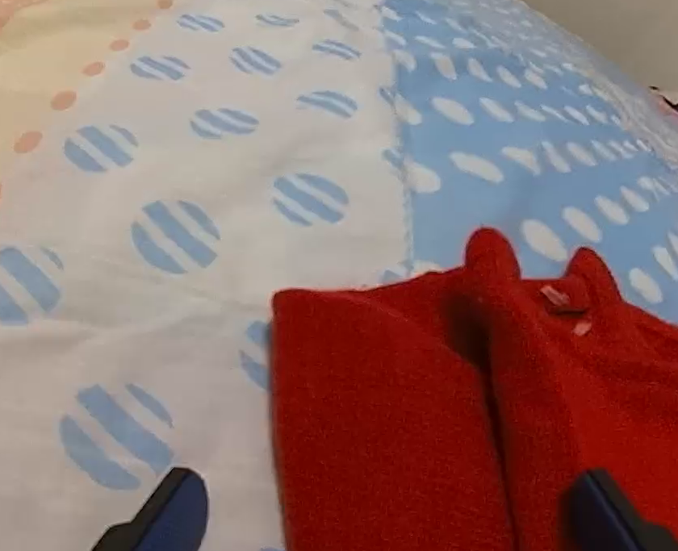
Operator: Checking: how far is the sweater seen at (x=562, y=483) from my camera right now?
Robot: Roughly 10.3 cm from the viewpoint.
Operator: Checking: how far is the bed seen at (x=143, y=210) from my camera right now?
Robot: Roughly 16.0 cm from the viewpoint.
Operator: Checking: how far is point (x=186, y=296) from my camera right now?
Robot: Roughly 14.5 cm from the viewpoint.
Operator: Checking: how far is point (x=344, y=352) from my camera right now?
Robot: Roughly 12.7 cm from the viewpoint.
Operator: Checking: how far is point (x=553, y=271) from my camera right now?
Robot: Roughly 23.0 cm from the viewpoint.
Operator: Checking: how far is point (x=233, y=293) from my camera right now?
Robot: Roughly 15.2 cm from the viewpoint.
